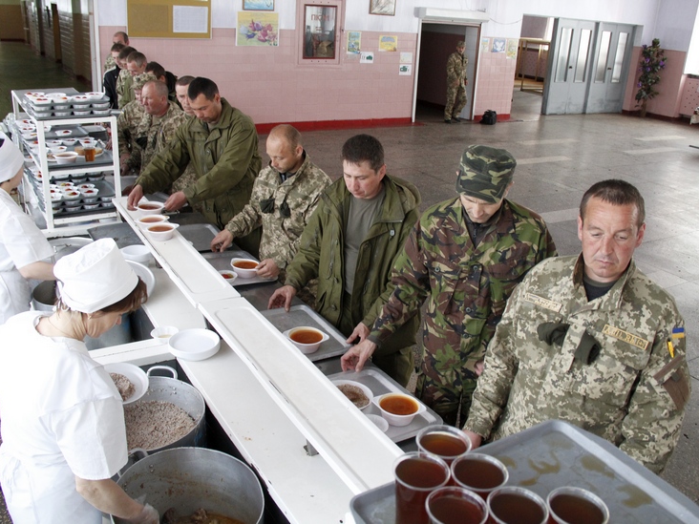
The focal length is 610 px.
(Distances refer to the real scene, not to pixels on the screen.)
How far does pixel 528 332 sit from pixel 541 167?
9794 mm

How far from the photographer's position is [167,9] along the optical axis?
10708 millimetres

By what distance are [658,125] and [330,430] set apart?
17.8m

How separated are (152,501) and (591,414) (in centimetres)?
158

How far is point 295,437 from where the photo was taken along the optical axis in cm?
237

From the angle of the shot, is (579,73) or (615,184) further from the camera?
(579,73)

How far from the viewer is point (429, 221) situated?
2.80 metres

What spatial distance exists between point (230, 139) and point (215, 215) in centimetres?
69

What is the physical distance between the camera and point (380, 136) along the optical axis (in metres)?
13.1

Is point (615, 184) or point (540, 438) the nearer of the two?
point (540, 438)

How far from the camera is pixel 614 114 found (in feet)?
60.2

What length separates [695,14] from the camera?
1648 centimetres

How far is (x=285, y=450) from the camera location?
229 centimetres

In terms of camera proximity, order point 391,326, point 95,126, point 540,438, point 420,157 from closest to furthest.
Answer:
point 540,438
point 391,326
point 95,126
point 420,157

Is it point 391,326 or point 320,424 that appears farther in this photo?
point 391,326

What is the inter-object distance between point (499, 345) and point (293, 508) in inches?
38.2

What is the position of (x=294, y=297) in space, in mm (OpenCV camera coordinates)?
(-317, 204, 3499)

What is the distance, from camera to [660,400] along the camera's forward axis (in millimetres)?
1964

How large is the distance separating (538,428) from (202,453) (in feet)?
4.38

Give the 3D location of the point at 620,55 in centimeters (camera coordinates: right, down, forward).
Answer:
(787, -600, 1767)

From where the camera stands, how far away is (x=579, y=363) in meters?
2.07

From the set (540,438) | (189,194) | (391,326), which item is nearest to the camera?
(540,438)

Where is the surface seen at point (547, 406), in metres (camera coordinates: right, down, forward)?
(0.71, 0.51, 2.16)
